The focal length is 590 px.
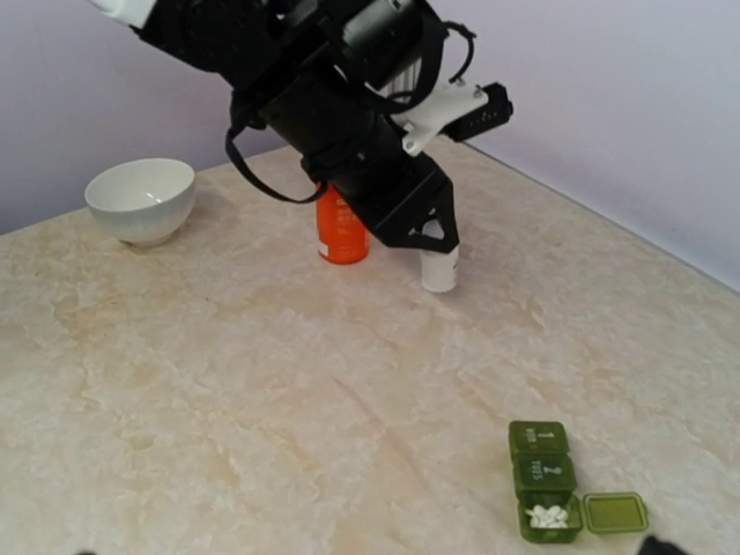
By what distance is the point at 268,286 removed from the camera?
0.567m

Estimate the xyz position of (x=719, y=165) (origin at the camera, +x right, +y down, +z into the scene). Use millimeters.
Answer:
(383, -121, 573)

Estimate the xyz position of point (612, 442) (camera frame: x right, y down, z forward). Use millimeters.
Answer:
(188, 124, 419)

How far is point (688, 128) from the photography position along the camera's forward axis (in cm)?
58.8

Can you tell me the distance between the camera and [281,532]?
360 mm

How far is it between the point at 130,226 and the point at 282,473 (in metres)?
0.314

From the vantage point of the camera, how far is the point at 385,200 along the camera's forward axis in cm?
41.0

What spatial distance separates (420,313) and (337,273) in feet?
0.327

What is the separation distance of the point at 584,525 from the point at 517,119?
588 millimetres

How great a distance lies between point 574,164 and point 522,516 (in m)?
0.515

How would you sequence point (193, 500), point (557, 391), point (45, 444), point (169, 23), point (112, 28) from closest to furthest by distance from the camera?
point (169, 23)
point (193, 500)
point (45, 444)
point (557, 391)
point (112, 28)

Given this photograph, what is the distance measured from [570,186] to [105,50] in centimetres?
61.6

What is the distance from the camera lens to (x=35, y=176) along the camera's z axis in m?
0.677

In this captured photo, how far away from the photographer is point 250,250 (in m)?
0.615

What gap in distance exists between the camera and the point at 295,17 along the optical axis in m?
0.320

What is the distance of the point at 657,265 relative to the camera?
607mm

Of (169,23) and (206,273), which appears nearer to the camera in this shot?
(169,23)

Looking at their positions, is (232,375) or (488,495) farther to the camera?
(232,375)

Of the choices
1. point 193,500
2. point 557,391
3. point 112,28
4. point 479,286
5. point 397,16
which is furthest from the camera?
point 112,28

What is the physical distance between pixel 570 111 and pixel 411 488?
533mm

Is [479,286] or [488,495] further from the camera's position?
[479,286]

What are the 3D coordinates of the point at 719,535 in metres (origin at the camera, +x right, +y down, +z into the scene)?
(0.245, 0.177, 0.350)

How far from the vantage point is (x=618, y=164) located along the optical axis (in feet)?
2.235
